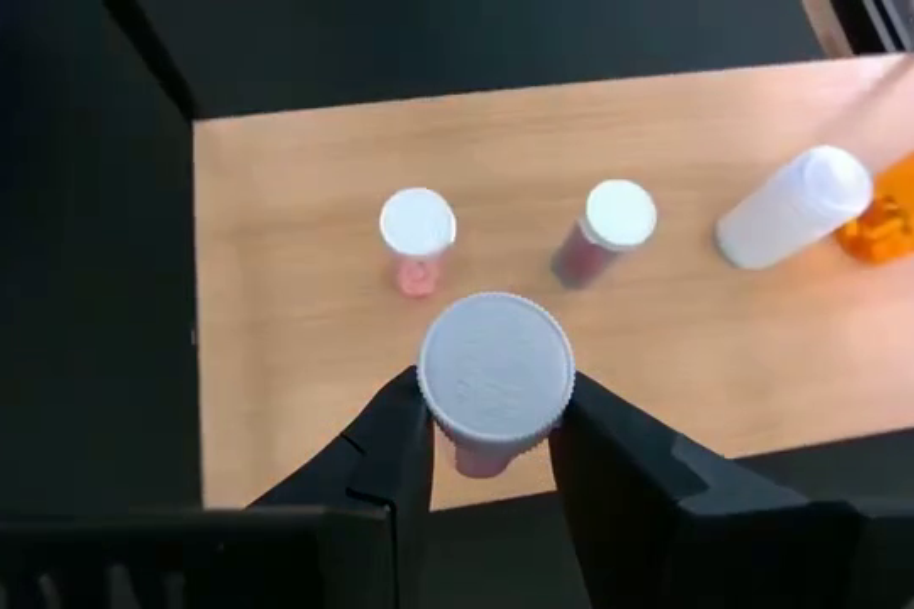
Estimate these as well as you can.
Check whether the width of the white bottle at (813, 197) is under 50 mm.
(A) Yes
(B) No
(A)
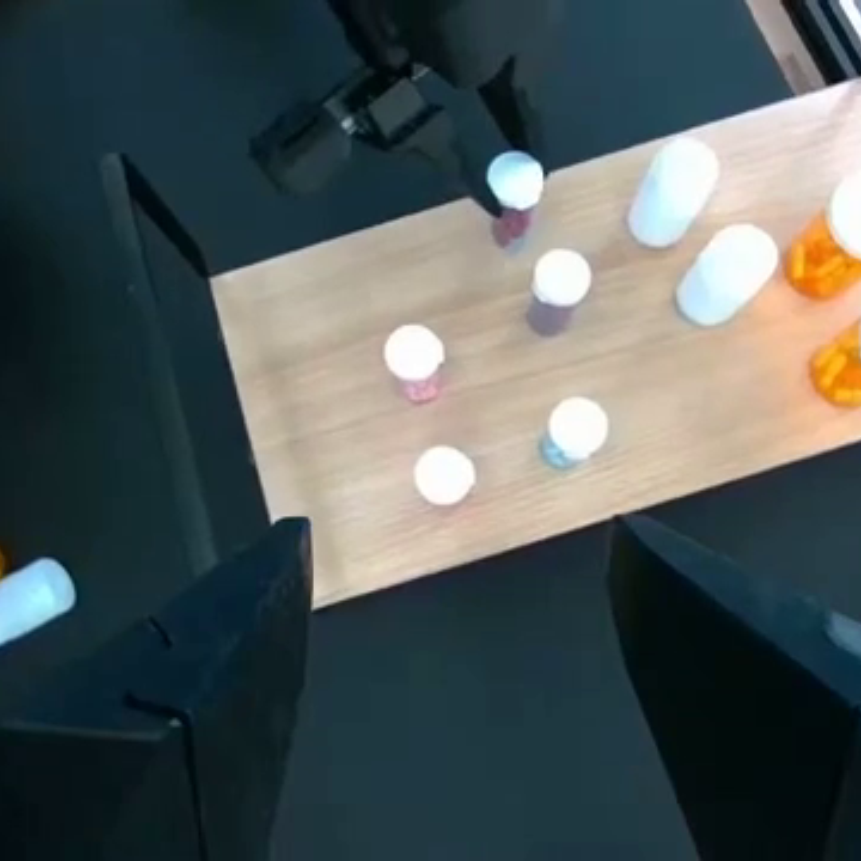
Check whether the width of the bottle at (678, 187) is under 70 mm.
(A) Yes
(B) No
(A)
